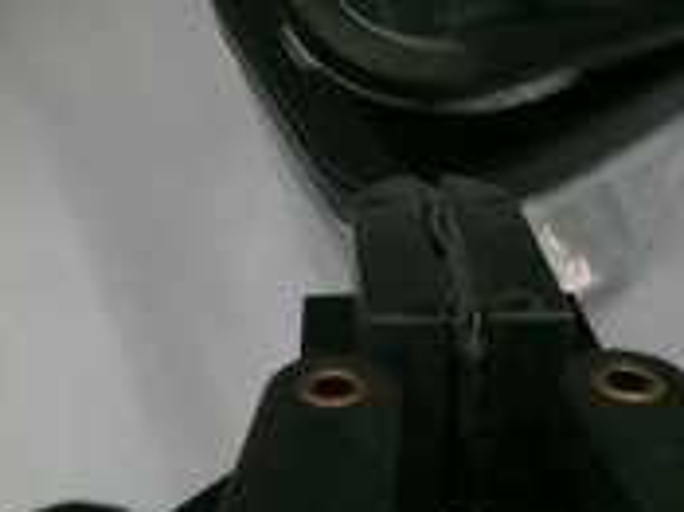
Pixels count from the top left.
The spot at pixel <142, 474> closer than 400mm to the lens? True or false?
true

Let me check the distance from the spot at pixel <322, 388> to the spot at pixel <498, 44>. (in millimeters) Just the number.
68

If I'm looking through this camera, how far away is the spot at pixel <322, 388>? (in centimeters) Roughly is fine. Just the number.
7

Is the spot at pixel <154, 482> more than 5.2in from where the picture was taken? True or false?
true

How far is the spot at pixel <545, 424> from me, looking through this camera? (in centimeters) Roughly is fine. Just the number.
7

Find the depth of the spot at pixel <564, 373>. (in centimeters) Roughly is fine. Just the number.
7

